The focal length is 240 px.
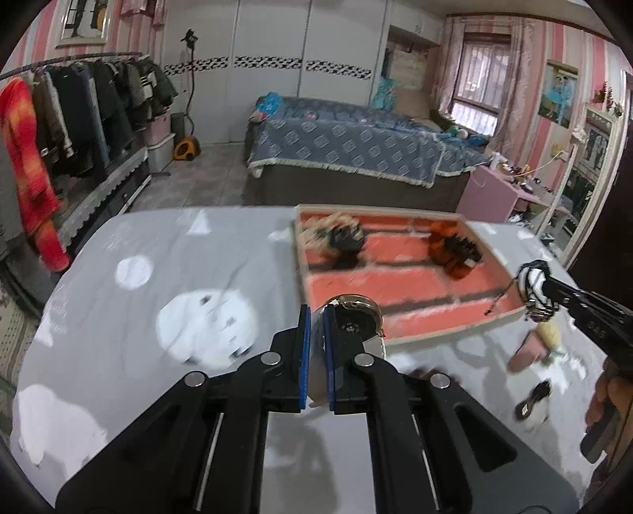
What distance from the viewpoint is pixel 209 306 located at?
0.244m

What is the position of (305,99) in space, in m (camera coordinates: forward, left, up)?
(2.683, 0.142, 1.950)

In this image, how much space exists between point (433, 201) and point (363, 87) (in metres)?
2.143

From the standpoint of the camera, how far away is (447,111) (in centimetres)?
266.8

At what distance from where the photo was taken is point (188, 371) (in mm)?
185

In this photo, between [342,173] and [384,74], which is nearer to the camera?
[342,173]

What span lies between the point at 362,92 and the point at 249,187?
2.194 m

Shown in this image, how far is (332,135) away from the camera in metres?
1.332

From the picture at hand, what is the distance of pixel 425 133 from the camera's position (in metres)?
2.221

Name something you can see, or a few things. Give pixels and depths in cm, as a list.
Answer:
- wristwatch (355,320): 12.9 cm

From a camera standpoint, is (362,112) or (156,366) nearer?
(156,366)

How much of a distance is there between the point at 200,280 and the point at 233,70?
10.786 ft

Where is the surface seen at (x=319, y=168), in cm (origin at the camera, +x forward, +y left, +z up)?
(146.2, -1.7, 51.8)

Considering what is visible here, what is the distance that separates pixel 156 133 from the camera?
76.23 inches

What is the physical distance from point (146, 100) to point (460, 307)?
2.222 metres

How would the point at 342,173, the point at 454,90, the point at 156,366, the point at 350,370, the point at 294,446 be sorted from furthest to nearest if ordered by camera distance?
the point at 454,90 → the point at 342,173 → the point at 156,366 → the point at 294,446 → the point at 350,370

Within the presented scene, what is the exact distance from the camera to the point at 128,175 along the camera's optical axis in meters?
1.522

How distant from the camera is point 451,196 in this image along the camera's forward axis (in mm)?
1789
